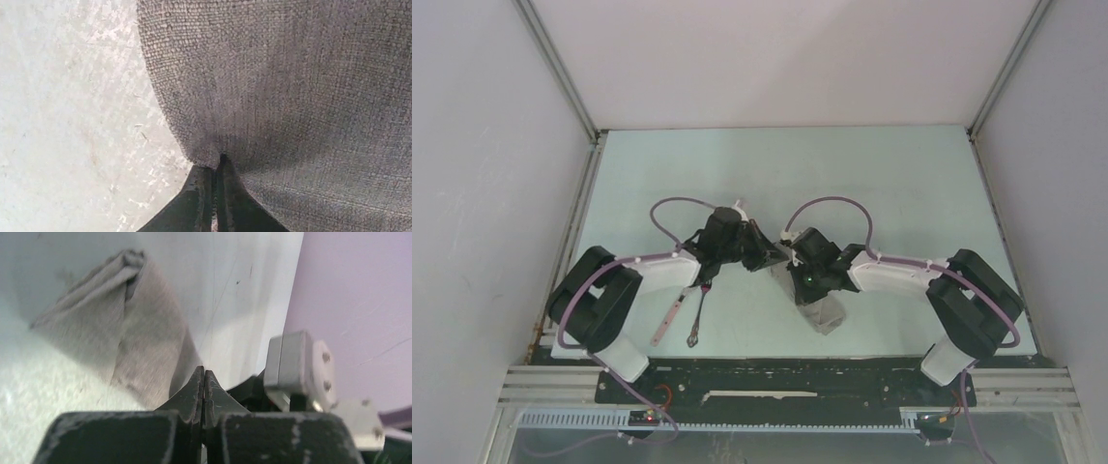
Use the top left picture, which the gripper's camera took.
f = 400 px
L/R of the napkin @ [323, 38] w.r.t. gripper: right
